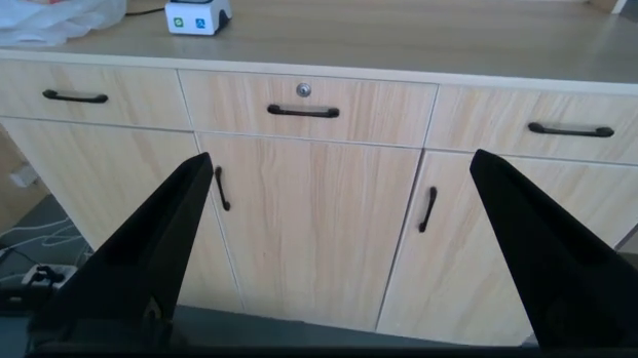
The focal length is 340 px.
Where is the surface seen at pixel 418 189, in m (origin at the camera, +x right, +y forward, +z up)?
(0.193, 0.650, -0.020)

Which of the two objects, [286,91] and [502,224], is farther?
[286,91]

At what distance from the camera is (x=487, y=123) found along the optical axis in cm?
55.4

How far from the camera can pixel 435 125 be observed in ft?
1.84

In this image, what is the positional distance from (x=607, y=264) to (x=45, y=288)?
149.2 cm

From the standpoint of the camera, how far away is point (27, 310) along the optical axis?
108.7 centimetres

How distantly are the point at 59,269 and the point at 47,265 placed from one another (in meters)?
0.05

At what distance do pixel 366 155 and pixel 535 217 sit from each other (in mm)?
516

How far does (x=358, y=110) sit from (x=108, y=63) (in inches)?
15.77

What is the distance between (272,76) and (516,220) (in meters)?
0.47

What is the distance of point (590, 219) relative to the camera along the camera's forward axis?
67.7 centimetres

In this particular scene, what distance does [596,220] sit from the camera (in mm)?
680

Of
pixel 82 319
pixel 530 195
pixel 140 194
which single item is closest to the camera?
pixel 82 319

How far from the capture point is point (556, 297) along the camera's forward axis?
80 millimetres

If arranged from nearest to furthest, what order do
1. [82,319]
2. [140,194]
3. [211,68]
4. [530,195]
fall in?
[82,319] < [530,195] < [211,68] < [140,194]

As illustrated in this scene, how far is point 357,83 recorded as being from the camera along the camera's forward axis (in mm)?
515

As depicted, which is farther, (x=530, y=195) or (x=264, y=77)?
(x=264, y=77)

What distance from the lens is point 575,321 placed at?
75mm

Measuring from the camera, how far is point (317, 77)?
0.51 metres

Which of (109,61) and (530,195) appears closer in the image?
(530,195)

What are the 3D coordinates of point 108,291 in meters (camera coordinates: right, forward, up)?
(-0.042, 0.067, -0.023)

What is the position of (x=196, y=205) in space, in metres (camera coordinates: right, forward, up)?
(-0.039, 0.107, -0.009)
